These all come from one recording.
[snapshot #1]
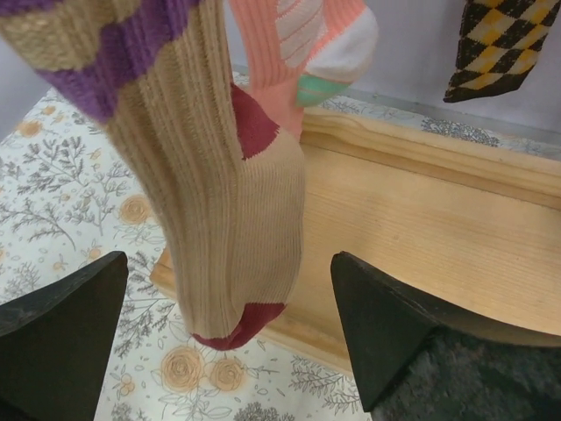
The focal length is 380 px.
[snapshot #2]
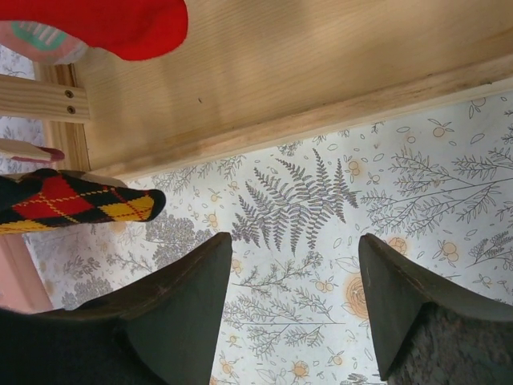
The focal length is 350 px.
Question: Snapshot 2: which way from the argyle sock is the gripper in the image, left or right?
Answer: Right.

